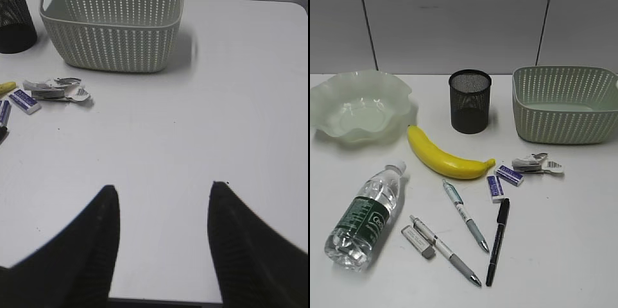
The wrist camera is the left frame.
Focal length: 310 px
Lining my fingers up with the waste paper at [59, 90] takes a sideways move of 14.5 cm to the left.
